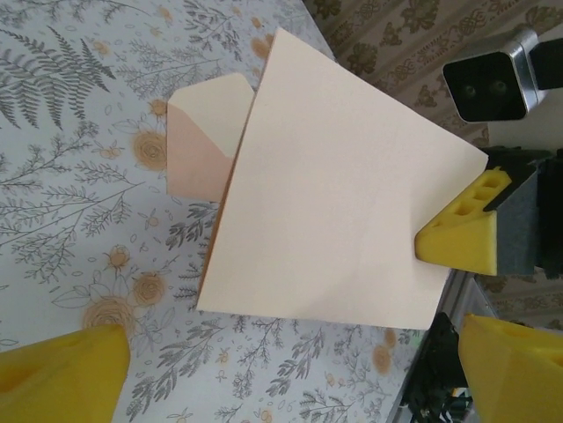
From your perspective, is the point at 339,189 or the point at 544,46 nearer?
the point at 339,189

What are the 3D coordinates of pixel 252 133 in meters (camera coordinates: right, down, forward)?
(-0.011, -0.028, 0.122)

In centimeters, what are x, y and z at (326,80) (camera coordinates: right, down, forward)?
(1.6, -5.0, 13.1)

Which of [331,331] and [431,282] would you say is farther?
[331,331]

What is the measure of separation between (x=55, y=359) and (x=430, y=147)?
6.44 inches

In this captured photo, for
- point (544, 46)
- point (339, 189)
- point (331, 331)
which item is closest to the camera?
point (339, 189)

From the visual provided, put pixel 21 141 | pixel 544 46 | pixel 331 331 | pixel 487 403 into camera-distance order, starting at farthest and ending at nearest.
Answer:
pixel 331 331 → pixel 21 141 → pixel 544 46 → pixel 487 403

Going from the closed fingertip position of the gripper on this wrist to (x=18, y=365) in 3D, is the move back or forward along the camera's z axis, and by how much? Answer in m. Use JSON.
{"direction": "back", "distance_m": 0.021}

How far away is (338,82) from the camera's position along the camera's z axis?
13.4 centimetres

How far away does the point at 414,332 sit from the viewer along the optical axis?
1.796 feet

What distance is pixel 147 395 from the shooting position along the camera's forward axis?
0.28m

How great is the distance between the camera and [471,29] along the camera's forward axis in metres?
0.60

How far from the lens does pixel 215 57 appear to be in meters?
0.46

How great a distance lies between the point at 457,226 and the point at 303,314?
0.286ft

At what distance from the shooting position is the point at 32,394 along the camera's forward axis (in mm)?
62

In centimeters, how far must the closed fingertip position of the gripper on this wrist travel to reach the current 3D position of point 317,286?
5.5

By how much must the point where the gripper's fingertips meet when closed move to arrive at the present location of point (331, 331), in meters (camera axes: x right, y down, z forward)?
(0.057, 0.117, 0.338)

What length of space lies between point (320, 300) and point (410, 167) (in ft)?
0.24

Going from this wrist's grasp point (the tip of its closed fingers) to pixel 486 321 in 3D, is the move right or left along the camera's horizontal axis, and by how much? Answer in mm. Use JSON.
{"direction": "right", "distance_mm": 49}

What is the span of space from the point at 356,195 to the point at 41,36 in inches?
13.83

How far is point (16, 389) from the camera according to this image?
0.206 feet

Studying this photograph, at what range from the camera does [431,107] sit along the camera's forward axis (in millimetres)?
685

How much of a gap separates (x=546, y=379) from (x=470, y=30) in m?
0.70

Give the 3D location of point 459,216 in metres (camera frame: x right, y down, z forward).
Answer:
(0.087, 0.002, 0.170)

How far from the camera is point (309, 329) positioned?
1.348 ft

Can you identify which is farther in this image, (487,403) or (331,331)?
(331,331)

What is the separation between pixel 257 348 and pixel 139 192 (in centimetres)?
19.8
